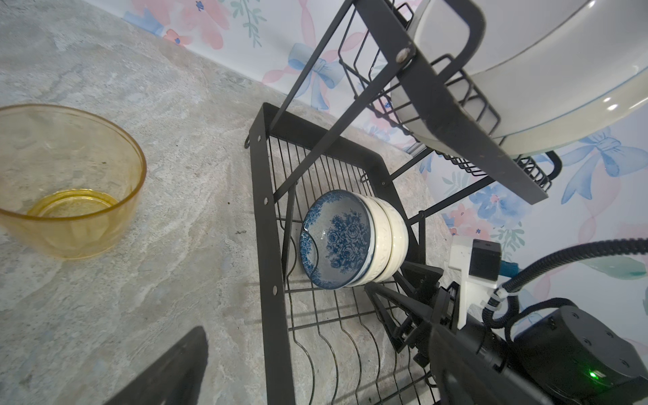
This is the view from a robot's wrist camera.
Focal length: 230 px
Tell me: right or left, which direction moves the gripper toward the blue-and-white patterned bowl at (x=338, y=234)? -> Right
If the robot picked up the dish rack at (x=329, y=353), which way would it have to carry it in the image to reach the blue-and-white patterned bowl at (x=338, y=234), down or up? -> Up
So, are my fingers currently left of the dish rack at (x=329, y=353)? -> Yes
